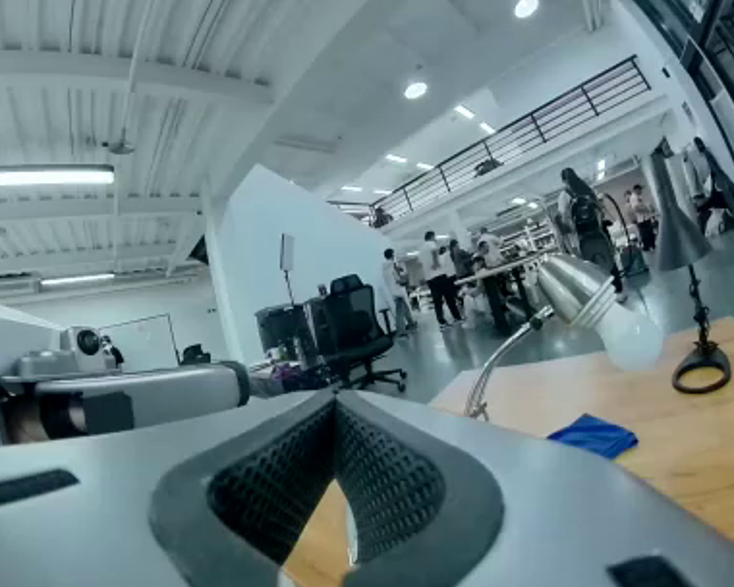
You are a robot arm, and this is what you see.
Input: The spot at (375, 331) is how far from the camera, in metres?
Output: 2.987 metres.
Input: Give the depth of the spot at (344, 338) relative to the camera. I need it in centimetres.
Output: 289.1 centimetres.
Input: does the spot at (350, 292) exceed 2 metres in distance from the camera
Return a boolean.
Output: True
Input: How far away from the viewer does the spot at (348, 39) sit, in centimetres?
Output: 130.9 centimetres.
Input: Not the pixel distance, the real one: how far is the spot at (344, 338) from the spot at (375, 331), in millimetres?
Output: 329 millimetres.
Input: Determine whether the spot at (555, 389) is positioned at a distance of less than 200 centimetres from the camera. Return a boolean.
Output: True
